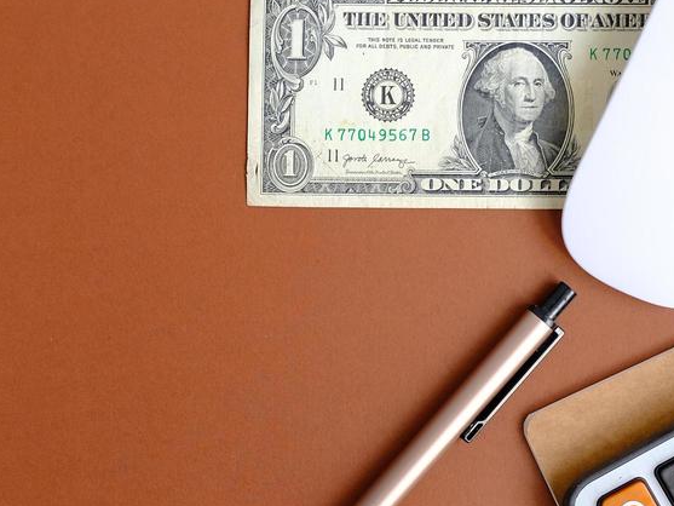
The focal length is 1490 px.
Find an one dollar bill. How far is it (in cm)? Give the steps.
Position in the image: (430, 87)
Edge pixels: (252, 113), (626, 59)
Apparent size = √((626 − 252)² + (113 − 59)²) = 378 px
Physical size ≈ 11.0 cm
Distance from the camera = focal length × physical size ÷ apparent size = 1490 × 11.0 ÷ 378 = 43.4 cm
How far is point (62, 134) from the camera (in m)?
0.444
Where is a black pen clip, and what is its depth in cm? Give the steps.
Position in the image: (512, 384)
Edge pixels: (462, 440), (562, 327)
Apparent size = √((562 − 462)² + (440 − 327)²) = 151 px
Physical size ≈ 4.3 cm
Distance from the camera = focal length × physical size ÷ apparent size = 1490 × 4.3 ÷ 151 = 42.4 cm
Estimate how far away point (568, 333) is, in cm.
43.3
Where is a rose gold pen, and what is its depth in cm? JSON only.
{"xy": [414, 463], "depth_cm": 42.5}
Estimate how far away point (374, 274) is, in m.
0.436
